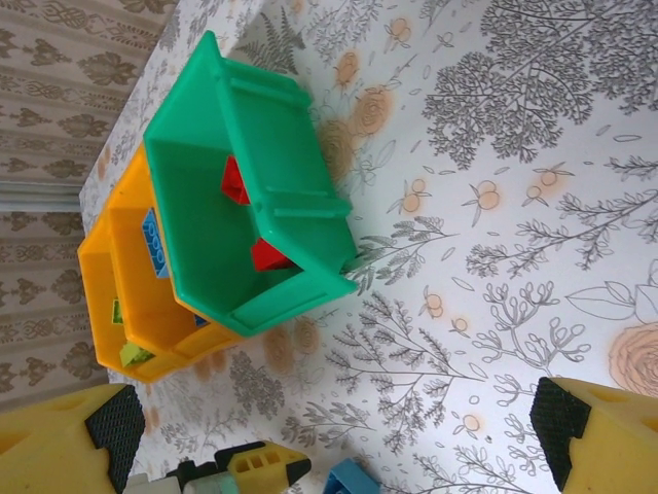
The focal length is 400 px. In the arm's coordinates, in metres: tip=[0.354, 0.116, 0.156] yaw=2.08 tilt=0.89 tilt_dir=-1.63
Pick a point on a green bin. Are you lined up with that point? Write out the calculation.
Green bin: pixel (303, 221)
Going straight down, the gripper lands at: (547, 315)
Offset right in the image ≈ -0.117 m
Offset up in the image ≈ 0.049 m
Image right, in the arm's axes = (cos(yaw), sin(yaw)) = (cos(2.08), sin(2.08)) = (-0.487, 0.873)
Image up, in the arm's axes = (-sin(yaw), cos(yaw)) = (-0.873, -0.487)
Move = offset right × image right + offset up × image up = -0.117 × (-0.487, 0.873) + 0.049 × (-0.873, -0.487) = (0.014, -0.126) m
New position = tip + move = (0.354, 0.116) + (0.014, -0.126) = (0.368, -0.010) m
Length of the move = √(0.014² + (-0.126)²) = 0.127 m
Lined up (within 0.02 m)? 0.127 ≥ 0.02, so no
